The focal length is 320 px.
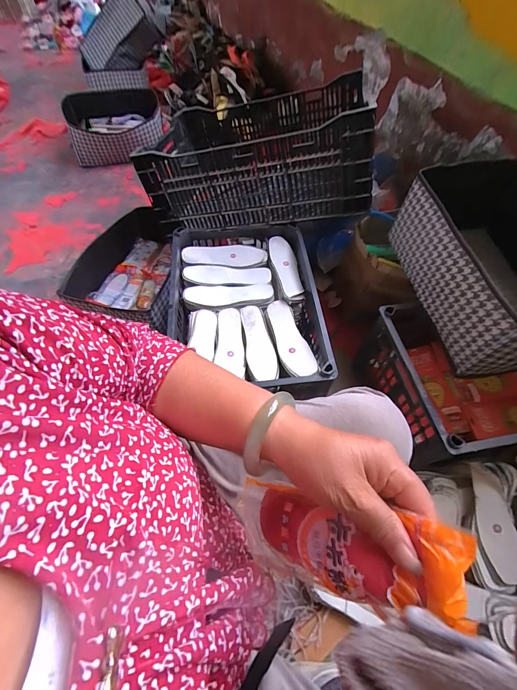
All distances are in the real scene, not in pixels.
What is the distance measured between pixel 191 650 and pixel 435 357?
35.42 inches

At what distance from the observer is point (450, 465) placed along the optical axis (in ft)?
2.47

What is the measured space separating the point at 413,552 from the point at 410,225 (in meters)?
0.70

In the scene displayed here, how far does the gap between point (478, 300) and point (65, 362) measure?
632 mm

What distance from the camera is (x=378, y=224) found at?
923 millimetres

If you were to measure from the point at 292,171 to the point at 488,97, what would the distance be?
0.55m

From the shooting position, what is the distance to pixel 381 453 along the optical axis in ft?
0.72

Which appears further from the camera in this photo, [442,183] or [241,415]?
[442,183]

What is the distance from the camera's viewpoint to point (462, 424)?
0.79 meters

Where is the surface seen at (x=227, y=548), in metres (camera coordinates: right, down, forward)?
(-0.028, 0.186, 0.288)

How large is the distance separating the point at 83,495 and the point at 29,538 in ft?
0.10

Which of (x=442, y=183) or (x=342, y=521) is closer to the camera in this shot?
(x=342, y=521)

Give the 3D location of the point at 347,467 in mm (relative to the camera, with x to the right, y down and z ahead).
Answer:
(61, 84, 216)

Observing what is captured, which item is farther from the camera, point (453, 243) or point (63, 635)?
point (453, 243)

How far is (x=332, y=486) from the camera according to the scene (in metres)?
0.21

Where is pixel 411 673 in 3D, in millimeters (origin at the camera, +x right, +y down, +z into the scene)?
(74, 159, 153)

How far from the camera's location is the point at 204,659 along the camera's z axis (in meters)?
0.20

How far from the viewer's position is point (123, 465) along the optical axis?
21.4cm

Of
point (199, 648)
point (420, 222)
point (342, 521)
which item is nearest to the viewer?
point (199, 648)

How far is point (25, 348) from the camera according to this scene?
19.6 cm

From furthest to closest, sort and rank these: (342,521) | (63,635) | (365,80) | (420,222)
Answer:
(365,80) > (420,222) > (342,521) > (63,635)

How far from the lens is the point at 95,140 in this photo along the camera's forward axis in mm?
1587

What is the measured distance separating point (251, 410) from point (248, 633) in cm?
17.5
